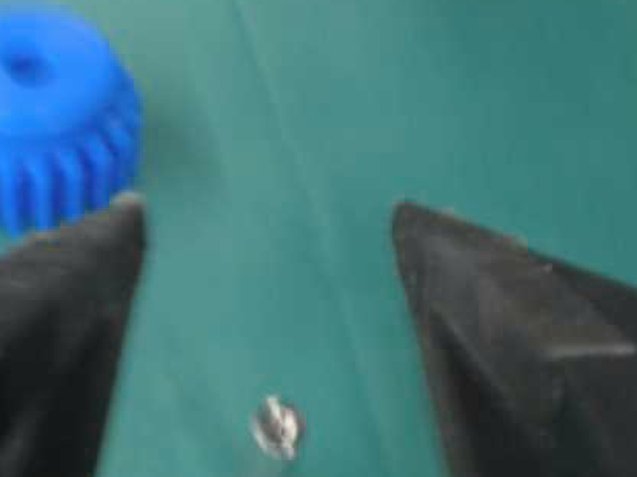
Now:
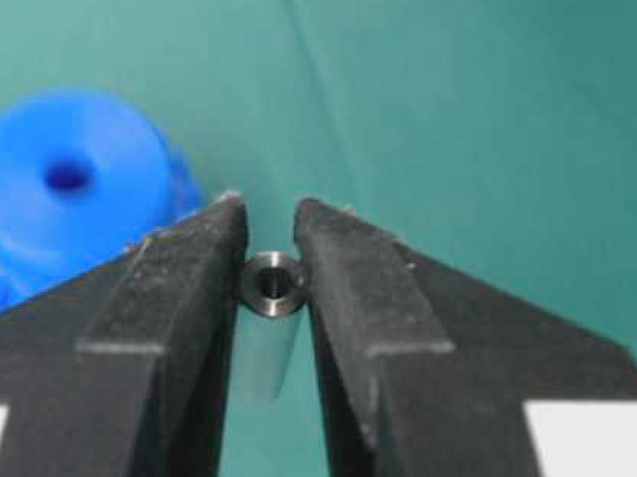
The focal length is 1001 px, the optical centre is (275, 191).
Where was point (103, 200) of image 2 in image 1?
[59, 89]
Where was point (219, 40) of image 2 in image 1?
[161, 4]
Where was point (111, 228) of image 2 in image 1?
[62, 111]
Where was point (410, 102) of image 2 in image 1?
[329, 59]
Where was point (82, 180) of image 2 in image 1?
[37, 82]
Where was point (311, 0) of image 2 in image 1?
out of view
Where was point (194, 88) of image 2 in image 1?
[138, 40]
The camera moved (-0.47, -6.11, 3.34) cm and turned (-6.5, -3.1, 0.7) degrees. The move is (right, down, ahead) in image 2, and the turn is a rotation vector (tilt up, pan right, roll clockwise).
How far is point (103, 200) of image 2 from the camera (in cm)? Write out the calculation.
In image 1: (59, 89)
Lens distortion: small
Without the rotation = (59, 89) rotated by (6.5, 3.1, -0.7) degrees = (110, -24)
Shift in y = -24 - 200 = -224 px
Pixels from centre = -24 - 191 = -215 px
Depth = (focal length * move down - pixels from centre * move ahead) / shift = (1001 * (-6.11) - (-215) * 3.34) / (-224) = (-6116.11 - (-718.1)) / (-224) = -5398.01 / (-224) = 24.1 cm
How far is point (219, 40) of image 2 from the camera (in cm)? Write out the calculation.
In image 1: (161, 4)
Lens distortion: small
Without the rotation = (161, 4) rotated by (6.5, 3.1, -0.7) degrees = (210, -114)
Shift in y = -114 - 40 = -154 px
Pixels from centre = -114 - 191 = -305 px
Depth = (focal length * move down - pixels from centre * move ahead) / shift = (1001 * (-6.11) - (-305) * 3.34) / (-154) = (-6116.11 - (-1018.7)) / (-154) = -5097.41 / (-154) = 33.1 cm
